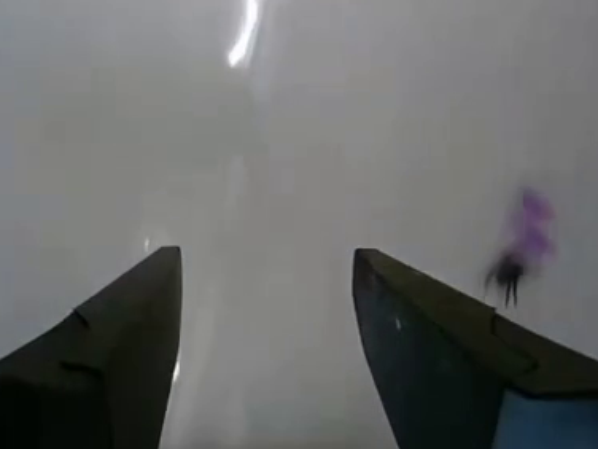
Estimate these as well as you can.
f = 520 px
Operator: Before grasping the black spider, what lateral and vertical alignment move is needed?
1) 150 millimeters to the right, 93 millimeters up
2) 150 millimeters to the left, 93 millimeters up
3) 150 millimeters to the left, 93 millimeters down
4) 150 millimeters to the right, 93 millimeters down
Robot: 4
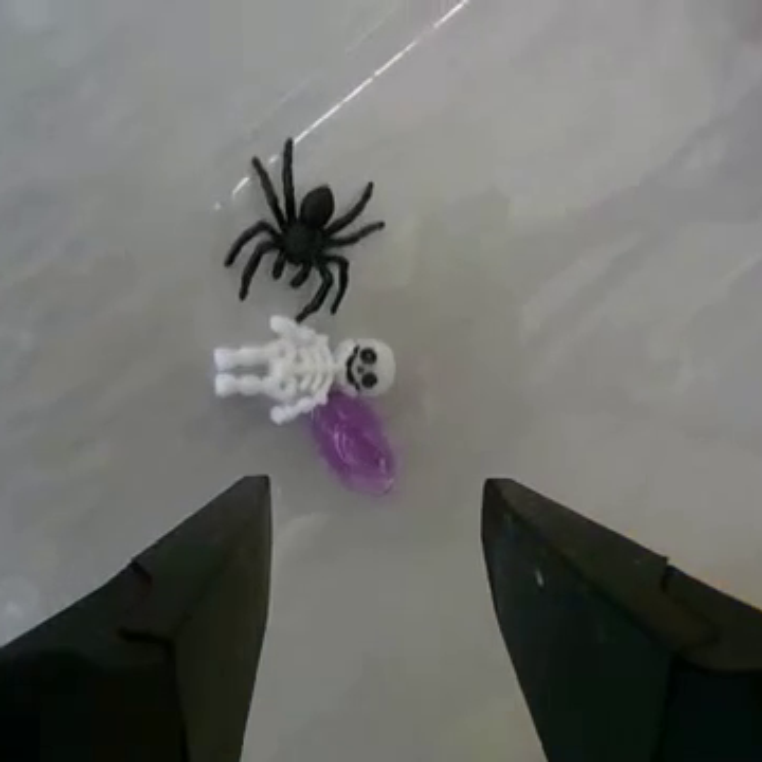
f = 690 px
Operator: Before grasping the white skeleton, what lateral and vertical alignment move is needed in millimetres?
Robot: 12 millimeters to the left, 14 millimeters up
